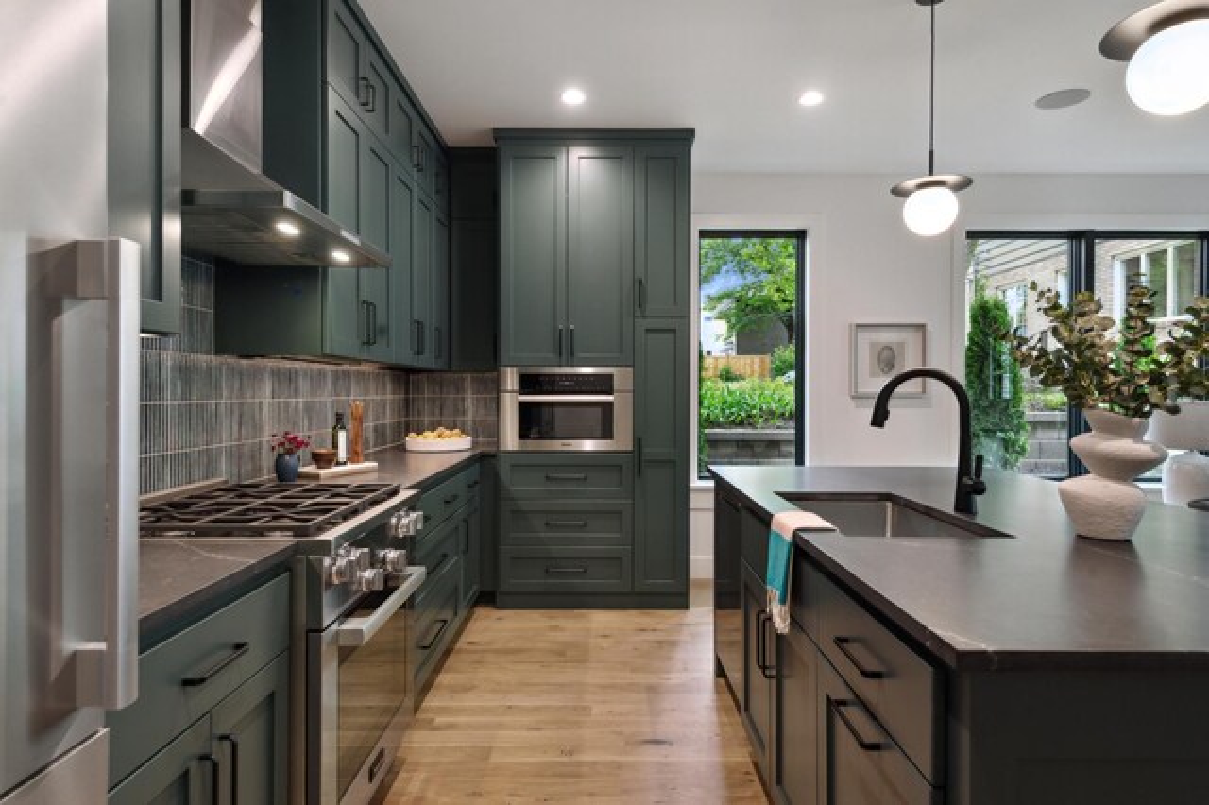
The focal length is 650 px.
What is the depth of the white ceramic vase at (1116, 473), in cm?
136.7
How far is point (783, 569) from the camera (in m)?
1.58
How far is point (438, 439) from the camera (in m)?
3.56
